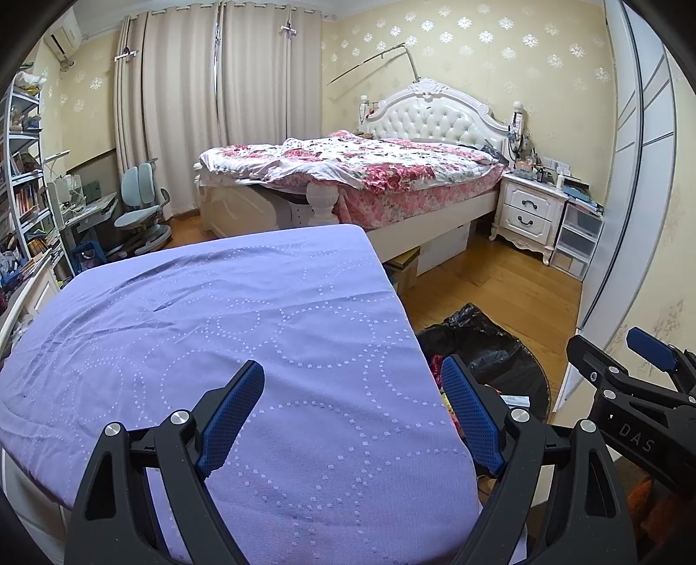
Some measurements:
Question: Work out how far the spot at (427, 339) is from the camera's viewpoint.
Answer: 0.45 meters

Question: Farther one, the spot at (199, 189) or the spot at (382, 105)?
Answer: the spot at (382, 105)

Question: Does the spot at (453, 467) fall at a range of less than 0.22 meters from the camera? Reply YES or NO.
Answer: YES

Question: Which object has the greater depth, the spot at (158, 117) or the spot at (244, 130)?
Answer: the spot at (244, 130)

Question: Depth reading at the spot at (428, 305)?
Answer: 1.25 meters

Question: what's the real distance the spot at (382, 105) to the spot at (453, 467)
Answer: 3.17 meters

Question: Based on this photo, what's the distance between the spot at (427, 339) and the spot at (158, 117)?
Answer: 2.95 meters

